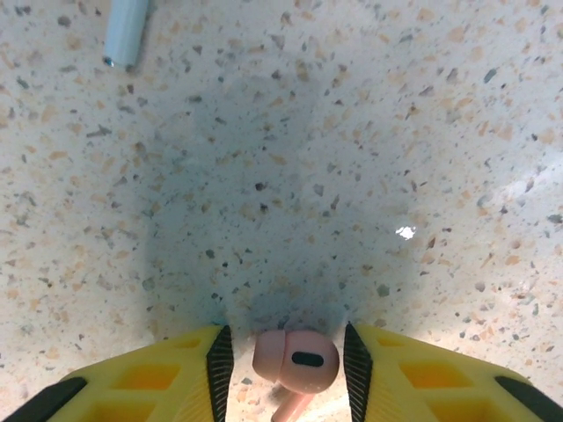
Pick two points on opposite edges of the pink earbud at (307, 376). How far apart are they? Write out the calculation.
True size ≈ 1.8 cm
Edges: (262, 376), (335, 376)
Size in pixels = 335 - 262 = 73 px
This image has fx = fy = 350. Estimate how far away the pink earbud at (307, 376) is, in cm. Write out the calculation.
Distance = focal length · true size / size in pixels = 350 · 1.8 / 73 = 8.6 cm
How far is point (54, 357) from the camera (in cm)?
9.0
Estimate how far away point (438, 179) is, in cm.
8.5
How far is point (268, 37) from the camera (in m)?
0.074
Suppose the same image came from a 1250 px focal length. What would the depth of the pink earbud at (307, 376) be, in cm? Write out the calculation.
Distance = focal length · true size / size in pixels = 1250 · 1.8 / 73 = 30.8 cm
